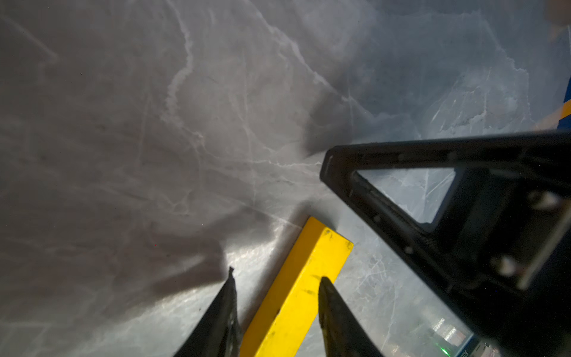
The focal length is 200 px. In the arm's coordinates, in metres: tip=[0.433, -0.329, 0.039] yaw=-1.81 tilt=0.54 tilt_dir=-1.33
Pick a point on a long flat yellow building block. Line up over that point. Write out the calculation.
Long flat yellow building block: at (322, 247)
Going straight down, the gripper lands at: (263, 264)
Gap right in the picture: about 0.028 m
Gap up in the picture: about 0.010 m
Picture right, in the arm's axes = (cos(yaw), sin(yaw)) = (cos(-1.81), sin(-1.81)) = (-0.237, -0.972)
Picture up, in the arm's axes = (-sin(yaw), cos(yaw)) = (0.972, -0.237)
Move = gap right * picture right + gap up * picture up = 0.028 * (-0.237, -0.972) + 0.010 * (0.972, -0.237) = (0.003, -0.030) m
Target = tip + move = (0.433, -0.329) + (0.003, -0.030) = (0.436, -0.359) m
Length of the move = sqrt(0.003^2 + (-0.030)^2) = 0.030 m
Already lined up (within 0.02 m)? 0.030 >= 0.02, so no
